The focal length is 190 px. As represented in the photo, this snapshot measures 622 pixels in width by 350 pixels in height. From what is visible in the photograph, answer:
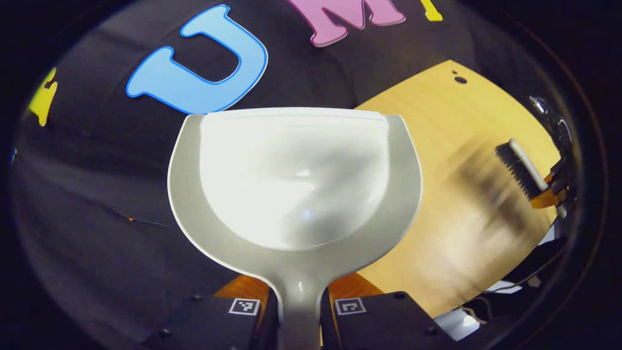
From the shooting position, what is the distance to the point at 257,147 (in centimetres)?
14.8

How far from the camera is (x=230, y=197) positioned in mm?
142

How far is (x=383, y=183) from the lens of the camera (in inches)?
6.03

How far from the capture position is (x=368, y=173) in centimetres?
15.5

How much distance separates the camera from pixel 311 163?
0.154 meters

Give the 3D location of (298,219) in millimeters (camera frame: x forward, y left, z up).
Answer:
(145, 10, -39)

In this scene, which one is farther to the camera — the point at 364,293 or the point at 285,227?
the point at 285,227

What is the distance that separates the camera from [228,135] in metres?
0.144

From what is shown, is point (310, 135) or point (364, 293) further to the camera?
point (310, 135)

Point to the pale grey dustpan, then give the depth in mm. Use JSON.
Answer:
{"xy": [296, 174], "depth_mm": 154}

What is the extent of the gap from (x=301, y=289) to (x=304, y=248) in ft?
0.150

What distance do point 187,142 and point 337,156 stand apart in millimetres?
123

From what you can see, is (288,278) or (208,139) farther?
(208,139)

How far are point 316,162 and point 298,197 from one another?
0.035 metres

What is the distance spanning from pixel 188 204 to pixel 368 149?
151 millimetres

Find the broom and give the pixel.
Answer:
(519,168)

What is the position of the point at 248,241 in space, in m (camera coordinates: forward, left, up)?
(0.133, 0.048, -0.058)

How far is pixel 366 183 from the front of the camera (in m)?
0.154

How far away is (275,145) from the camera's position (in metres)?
0.149
